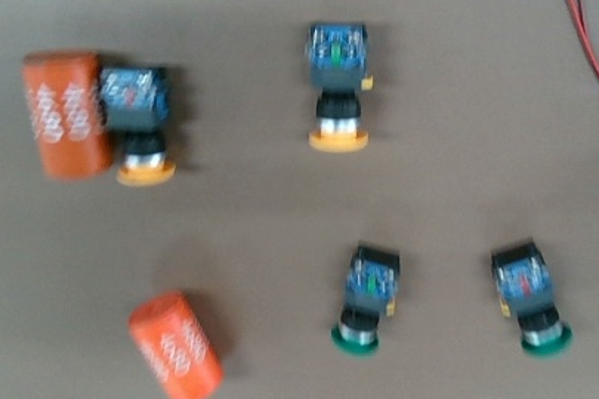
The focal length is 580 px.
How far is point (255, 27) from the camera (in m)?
0.38
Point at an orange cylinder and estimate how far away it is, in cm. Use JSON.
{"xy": [61, 79], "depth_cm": 36.4}
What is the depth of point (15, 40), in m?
0.40
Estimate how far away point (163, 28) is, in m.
0.38
